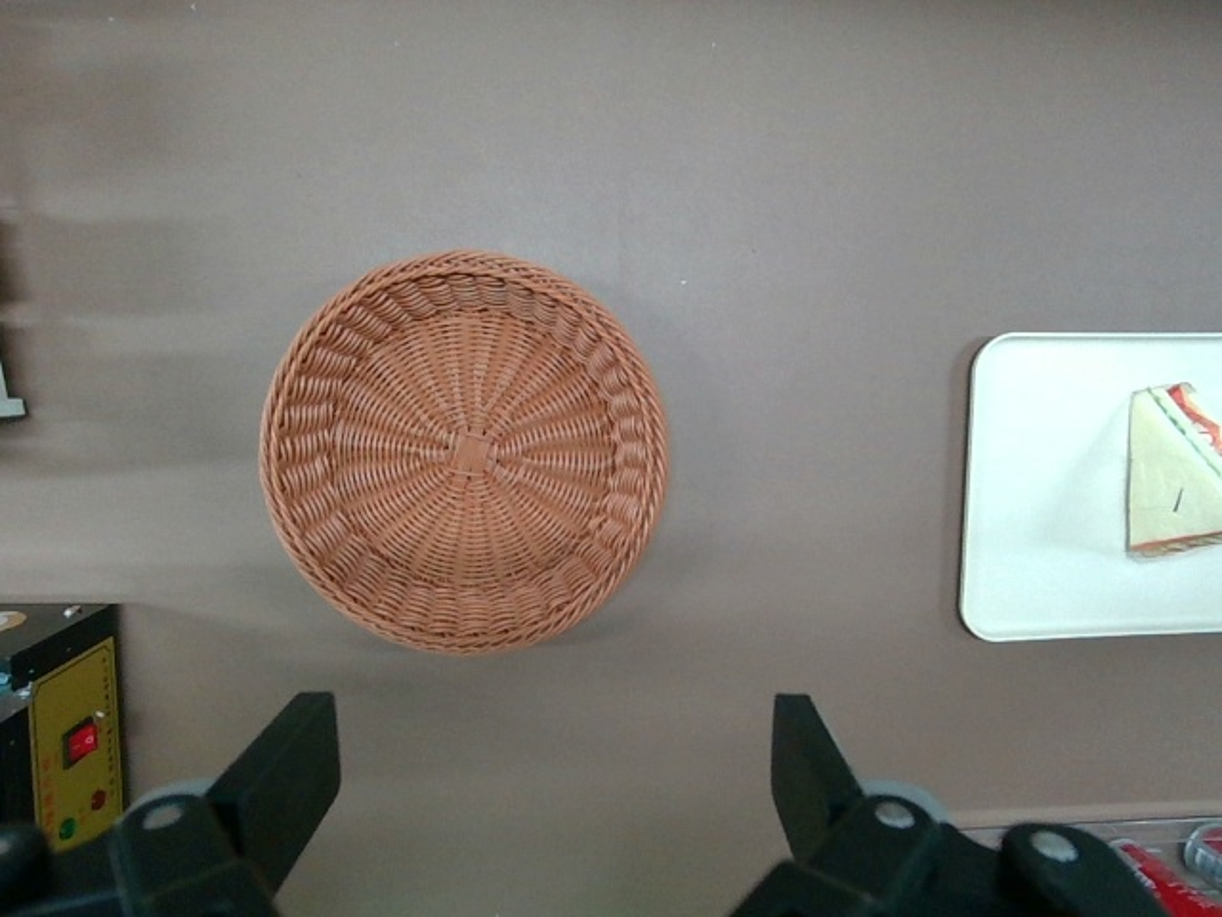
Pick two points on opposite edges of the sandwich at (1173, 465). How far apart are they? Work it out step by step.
Real size ≈ 14.6 cm
Endpoints: (1173, 384), (1173, 553)
Size in the image = 553 - 384 = 169 px
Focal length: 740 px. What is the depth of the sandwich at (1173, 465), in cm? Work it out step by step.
Depth = focal length · real size / size in the image = 740 · 14.6 / 169 = 63.9 cm
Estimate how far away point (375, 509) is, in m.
0.580
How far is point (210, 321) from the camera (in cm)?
56.5
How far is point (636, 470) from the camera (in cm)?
56.8
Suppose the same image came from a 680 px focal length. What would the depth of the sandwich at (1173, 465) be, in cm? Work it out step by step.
Depth = focal length · real size / size in the image = 680 · 14.6 / 169 = 58.7 cm
